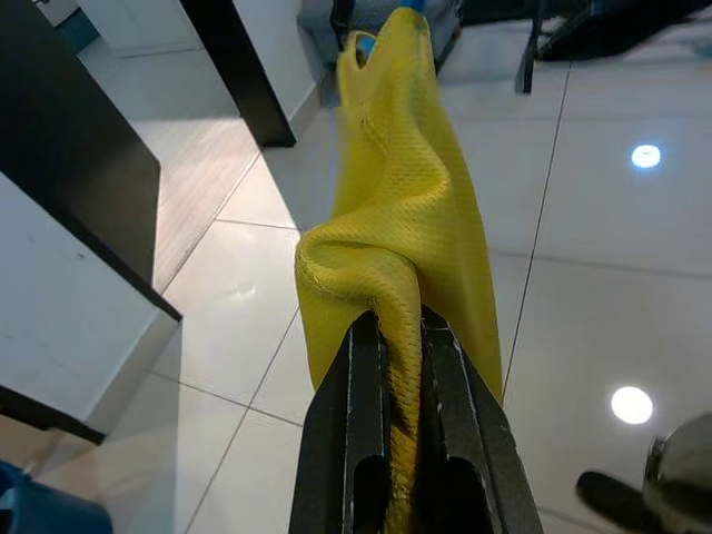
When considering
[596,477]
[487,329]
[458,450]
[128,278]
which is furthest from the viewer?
[128,278]

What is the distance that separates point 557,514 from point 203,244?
116.8 centimetres

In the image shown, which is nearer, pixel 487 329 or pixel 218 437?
pixel 487 329

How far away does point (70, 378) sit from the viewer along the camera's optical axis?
1.015 metres

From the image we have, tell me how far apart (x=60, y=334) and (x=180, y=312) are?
33.4 centimetres

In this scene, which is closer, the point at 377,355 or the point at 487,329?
the point at 377,355

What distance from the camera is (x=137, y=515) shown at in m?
0.976

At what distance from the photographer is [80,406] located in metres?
1.046

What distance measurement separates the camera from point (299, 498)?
6.1 centimetres

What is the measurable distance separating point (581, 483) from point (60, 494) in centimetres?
102.1

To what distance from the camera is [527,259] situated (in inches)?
45.05

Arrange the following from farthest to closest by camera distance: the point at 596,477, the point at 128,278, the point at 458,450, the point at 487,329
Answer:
the point at 128,278, the point at 596,477, the point at 487,329, the point at 458,450

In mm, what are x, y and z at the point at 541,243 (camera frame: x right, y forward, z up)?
(466, 1165, 53)

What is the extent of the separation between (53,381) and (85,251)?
0.290 m

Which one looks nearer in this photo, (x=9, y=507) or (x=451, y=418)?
(x=451, y=418)

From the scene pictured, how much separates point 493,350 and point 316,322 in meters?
0.057

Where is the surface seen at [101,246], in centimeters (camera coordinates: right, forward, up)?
(-59.4, 103.3, 3.9)

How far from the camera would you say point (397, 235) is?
9.8cm

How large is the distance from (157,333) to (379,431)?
1269 millimetres

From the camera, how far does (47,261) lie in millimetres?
940

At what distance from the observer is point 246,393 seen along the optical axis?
1.078 m

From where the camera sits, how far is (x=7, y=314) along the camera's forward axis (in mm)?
891

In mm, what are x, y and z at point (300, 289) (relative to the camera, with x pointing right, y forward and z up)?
(-16, 119, -7)
